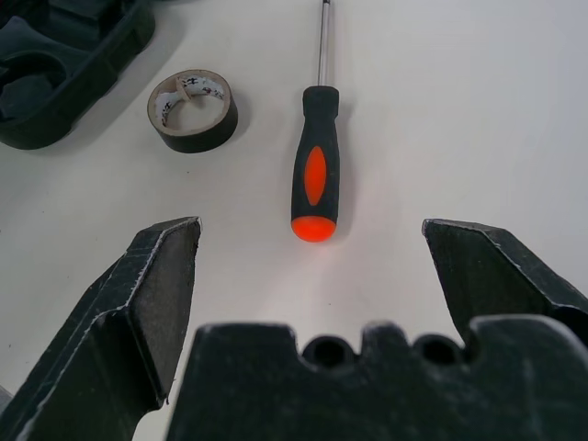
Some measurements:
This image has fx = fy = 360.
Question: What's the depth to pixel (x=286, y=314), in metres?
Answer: about 0.181 metres

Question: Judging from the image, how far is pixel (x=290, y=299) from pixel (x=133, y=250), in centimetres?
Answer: about 12.2 centimetres

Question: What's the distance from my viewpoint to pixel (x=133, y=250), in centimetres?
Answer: about 7.2 centimetres

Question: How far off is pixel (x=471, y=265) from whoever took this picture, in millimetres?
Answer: about 80 millimetres

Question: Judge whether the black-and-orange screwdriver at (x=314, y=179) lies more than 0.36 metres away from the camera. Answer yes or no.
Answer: no

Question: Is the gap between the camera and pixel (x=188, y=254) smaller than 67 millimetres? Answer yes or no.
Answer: no

